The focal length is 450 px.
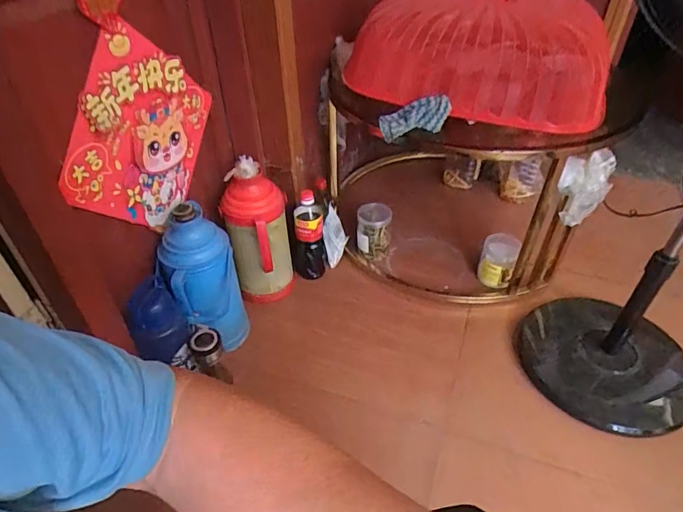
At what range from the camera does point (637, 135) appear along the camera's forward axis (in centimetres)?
162.6

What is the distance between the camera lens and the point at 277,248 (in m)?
1.08

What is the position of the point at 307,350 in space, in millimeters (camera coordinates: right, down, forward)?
(-87, 237, 1141)

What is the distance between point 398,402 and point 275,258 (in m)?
0.44

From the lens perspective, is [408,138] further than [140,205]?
Yes

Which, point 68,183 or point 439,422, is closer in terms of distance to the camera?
point 68,183

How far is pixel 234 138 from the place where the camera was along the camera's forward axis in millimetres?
1192

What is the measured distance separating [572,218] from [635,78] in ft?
1.11

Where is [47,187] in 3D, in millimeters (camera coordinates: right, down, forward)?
(-439, -103, 669)

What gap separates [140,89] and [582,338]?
3.517 ft

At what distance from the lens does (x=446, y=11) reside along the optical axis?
0.94 meters

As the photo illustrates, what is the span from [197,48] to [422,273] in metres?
0.79

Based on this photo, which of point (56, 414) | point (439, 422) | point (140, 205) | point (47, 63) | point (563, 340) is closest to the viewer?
point (56, 414)

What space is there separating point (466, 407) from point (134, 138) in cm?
84.0

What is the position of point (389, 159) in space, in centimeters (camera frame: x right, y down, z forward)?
(17.7, -36.2, 170.0)

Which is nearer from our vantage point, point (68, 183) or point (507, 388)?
point (68, 183)

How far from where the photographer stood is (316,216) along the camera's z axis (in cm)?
120.0

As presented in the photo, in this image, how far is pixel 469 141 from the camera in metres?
0.99

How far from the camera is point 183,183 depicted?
3.192 ft

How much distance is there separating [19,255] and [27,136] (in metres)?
0.17

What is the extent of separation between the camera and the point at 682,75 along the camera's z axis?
1.03m

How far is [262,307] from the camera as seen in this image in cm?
122.6

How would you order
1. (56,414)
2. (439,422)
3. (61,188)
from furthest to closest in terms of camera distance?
(439,422) > (61,188) > (56,414)
